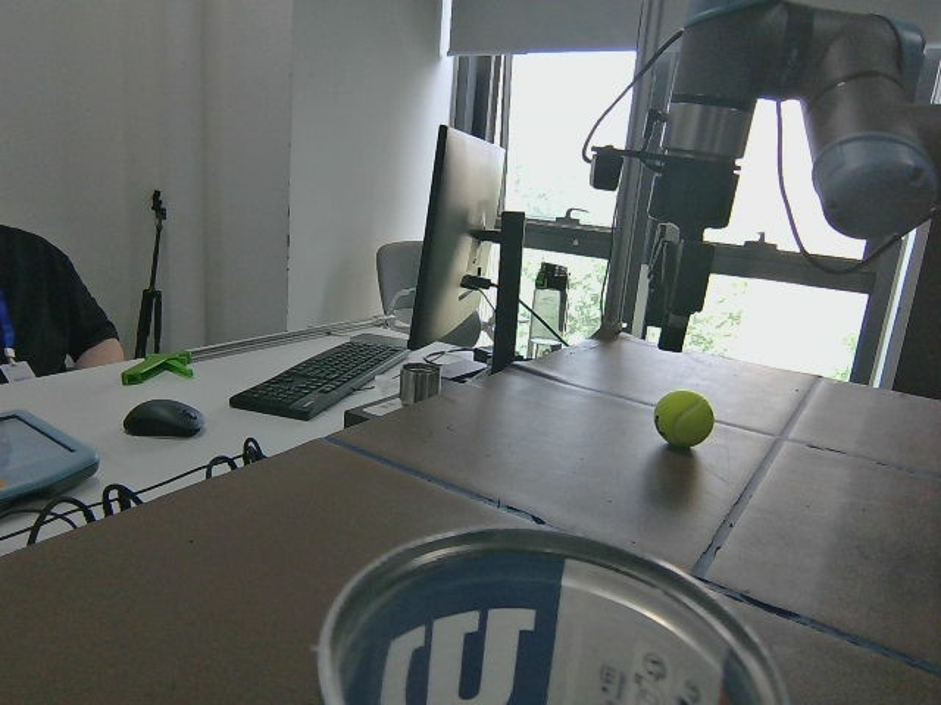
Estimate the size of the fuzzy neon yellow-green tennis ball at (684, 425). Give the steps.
Real size ~ 6.5 cm
Opposite edges: (684, 389), (684, 447)
Apparent size = 447 - 389 = 58 px
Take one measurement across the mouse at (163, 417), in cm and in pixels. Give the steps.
Real size ~ 5.4 cm
Opposite edges: (163, 400), (163, 436)
Apparent size = 436 - 400 = 36 px
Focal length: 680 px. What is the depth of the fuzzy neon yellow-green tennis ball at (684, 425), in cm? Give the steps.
Distance = focal length * real size / apparent size = 680 * 6.5 / 58 = 76.2 cm
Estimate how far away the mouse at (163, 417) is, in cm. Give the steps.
Distance = focal length * real size / apparent size = 680 * 5.4 / 36 = 102.0 cm
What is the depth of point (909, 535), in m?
0.629
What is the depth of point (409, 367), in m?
0.969
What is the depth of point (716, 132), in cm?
55.1
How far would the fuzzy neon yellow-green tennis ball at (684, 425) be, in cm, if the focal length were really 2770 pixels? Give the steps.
Distance = focal length * real size / apparent size = 2770 * 6.5 / 58 = 310.4 cm
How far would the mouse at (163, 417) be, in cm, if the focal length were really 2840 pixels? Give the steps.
Distance = focal length * real size / apparent size = 2840 * 5.4 / 36 = 426.0 cm
